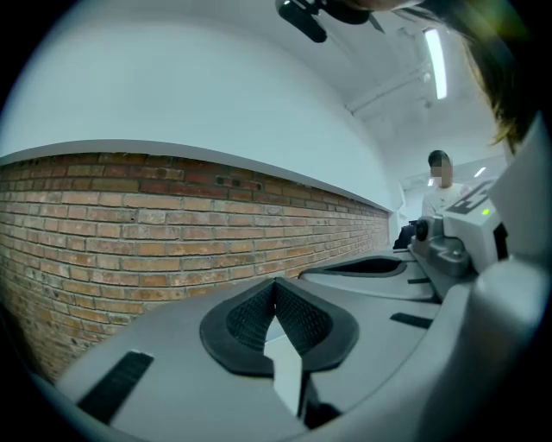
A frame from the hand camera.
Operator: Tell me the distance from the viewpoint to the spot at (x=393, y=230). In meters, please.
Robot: 2.170 m
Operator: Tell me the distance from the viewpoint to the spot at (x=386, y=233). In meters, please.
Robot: 2.066 m
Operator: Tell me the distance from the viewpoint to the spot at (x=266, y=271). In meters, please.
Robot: 0.602 m
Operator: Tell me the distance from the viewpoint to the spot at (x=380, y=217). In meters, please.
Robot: 1.857 m
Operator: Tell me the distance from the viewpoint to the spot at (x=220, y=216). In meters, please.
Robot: 0.516 m
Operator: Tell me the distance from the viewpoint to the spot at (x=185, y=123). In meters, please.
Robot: 0.338 m
